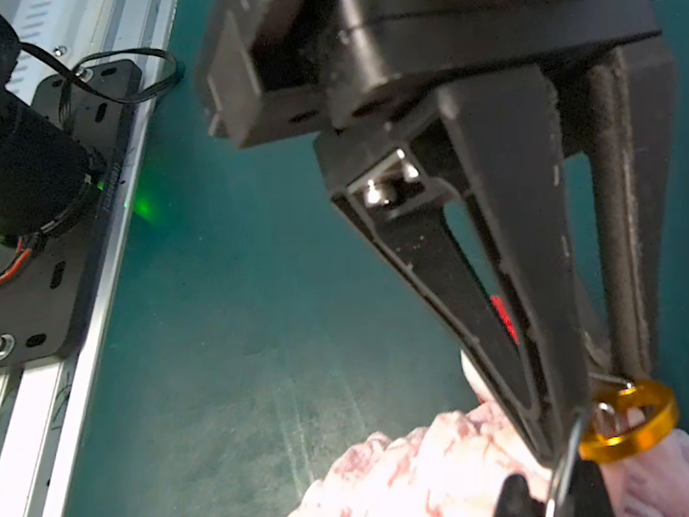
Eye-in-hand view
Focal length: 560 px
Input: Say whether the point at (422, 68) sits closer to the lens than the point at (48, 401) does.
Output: Yes
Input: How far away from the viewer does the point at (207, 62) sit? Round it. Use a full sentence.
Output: The range from the camera to the point at (207, 62) is 12 centimetres.
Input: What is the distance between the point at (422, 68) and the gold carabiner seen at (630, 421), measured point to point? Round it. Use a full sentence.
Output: distance from the point at (422, 68) to the gold carabiner seen at (630, 421) is roughly 9 centimetres
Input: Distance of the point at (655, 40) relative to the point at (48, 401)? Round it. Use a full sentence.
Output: The actual distance between the point at (48, 401) and the point at (655, 40) is close to 36 centimetres.
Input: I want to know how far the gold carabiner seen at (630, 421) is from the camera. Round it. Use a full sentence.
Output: The camera's distance to the gold carabiner seen at (630, 421) comes out to 12 centimetres.
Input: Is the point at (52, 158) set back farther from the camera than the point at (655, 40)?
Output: Yes
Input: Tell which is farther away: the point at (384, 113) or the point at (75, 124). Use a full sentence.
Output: Of the point at (384, 113) and the point at (75, 124), the one sitting further away is the point at (75, 124).
